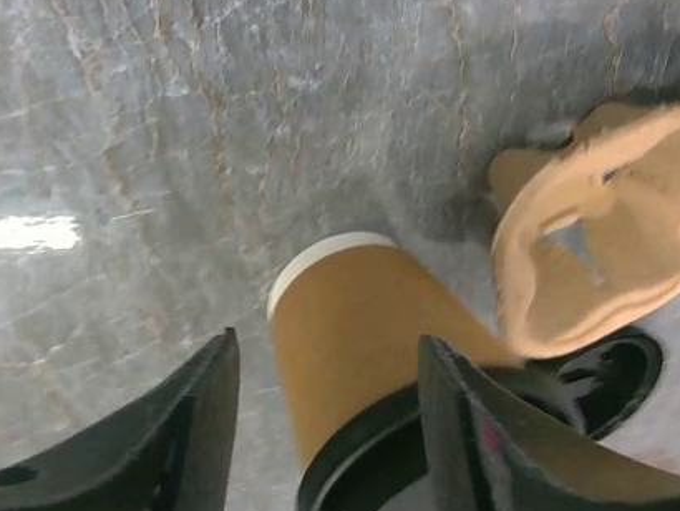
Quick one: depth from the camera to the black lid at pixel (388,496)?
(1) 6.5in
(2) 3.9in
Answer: 1
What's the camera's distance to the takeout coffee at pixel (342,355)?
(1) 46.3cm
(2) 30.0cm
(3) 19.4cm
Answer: 3
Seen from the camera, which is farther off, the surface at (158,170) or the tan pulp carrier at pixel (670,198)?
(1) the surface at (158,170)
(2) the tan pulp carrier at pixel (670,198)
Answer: 2
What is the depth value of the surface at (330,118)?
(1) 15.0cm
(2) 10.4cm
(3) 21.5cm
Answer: 3
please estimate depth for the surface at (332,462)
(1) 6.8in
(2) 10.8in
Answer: 1
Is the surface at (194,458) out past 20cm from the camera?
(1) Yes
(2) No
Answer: 2
